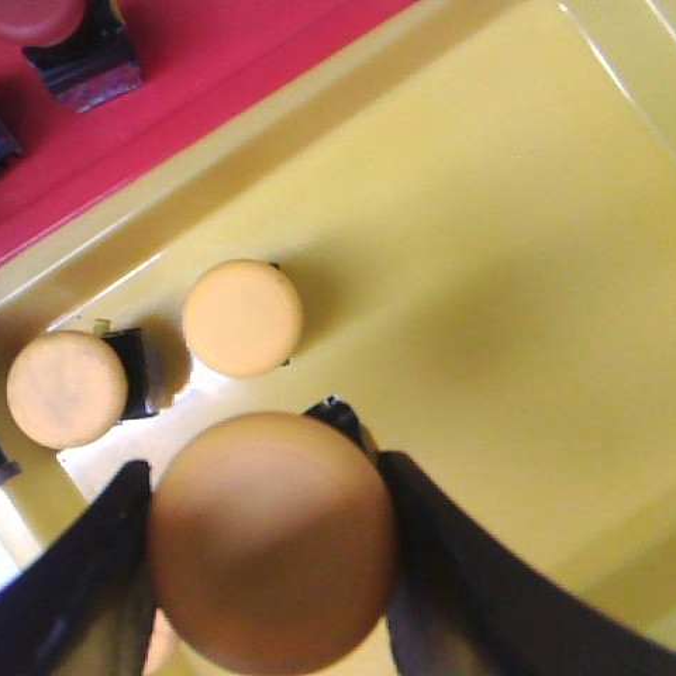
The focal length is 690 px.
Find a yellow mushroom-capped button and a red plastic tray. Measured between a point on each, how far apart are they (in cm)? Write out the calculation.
Yellow mushroom-capped button: pixel (68, 386), depth ~ 21.9 cm
Red plastic tray: pixel (214, 55), depth ~ 29.4 cm
Difference across the image ~ 13.9 cm
Depth difference = 29.4 - 21.9 = 7.5 cm
Straight-line distance = sqrt(difference across the image**2 + depth difference**2) = sqrt(13.9**2 + 7.5**2) = 15.8 cm
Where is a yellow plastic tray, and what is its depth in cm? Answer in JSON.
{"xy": [480, 190], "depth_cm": 28.8}
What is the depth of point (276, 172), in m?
0.29
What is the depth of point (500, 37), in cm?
29.0
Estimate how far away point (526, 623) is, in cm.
6.7
